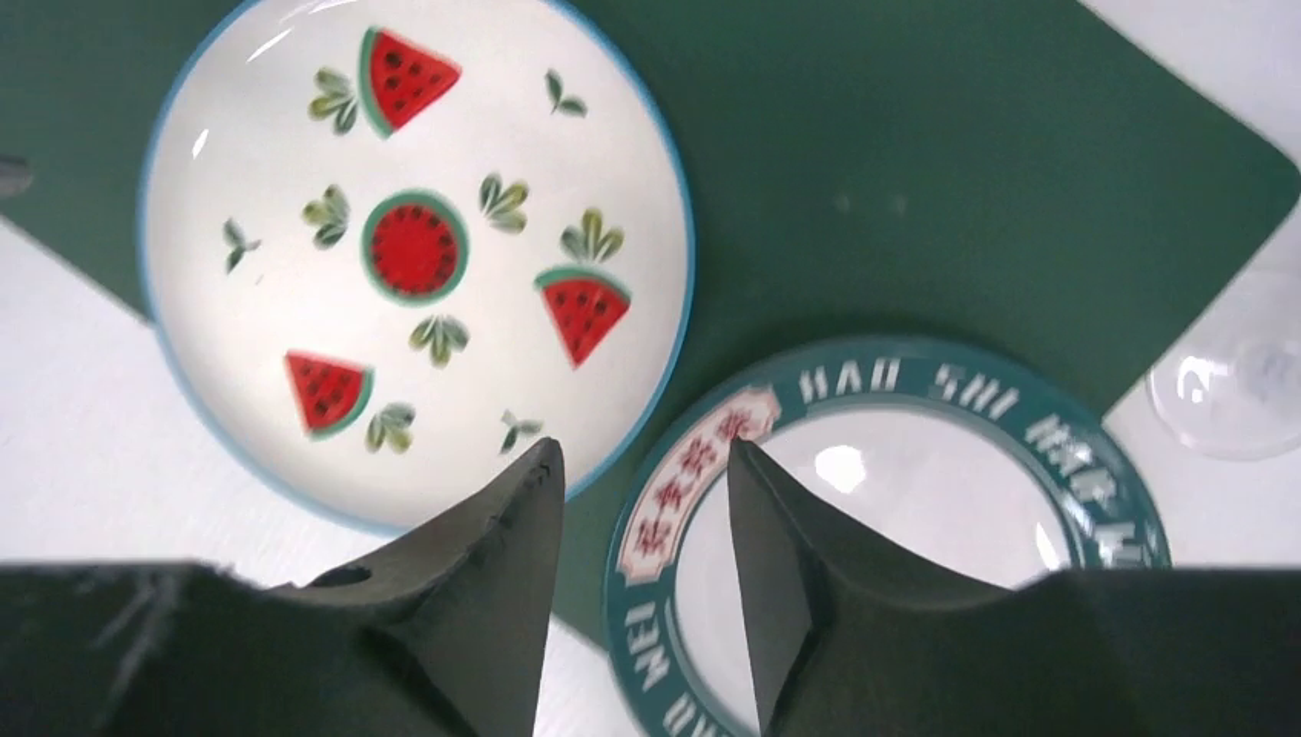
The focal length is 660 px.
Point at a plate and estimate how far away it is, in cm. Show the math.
Pixel: (418, 241)
Opposite edges: (141, 264), (692, 264)
Apparent span = 692 - 141 = 551 px
Real span ≈ 20.6 cm
Depth = focal length · real span / apparent span = 660 · 20.6 / 551 = 24.7 cm
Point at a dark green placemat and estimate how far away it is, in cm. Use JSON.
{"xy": [973, 183], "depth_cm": 23.2}
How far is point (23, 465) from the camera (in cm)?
29.1
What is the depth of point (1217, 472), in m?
0.240
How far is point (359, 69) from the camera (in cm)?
23.9
